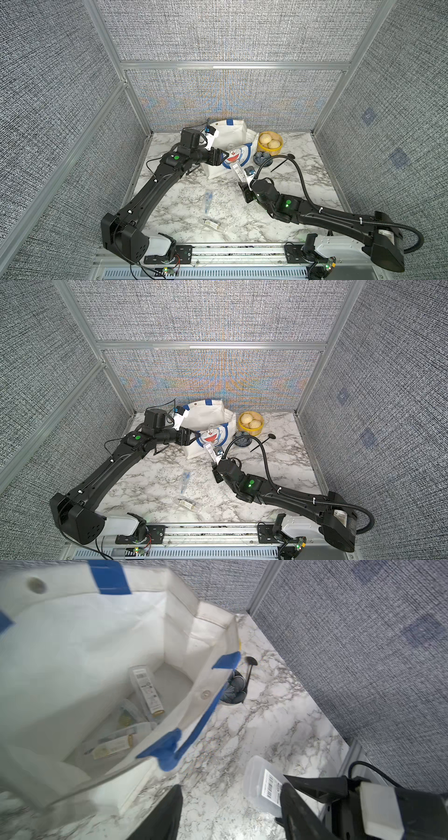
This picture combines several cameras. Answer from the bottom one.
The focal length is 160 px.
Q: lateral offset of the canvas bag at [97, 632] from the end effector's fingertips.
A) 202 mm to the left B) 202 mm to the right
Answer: A
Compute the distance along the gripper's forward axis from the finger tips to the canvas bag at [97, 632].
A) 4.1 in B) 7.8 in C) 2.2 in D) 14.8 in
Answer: B
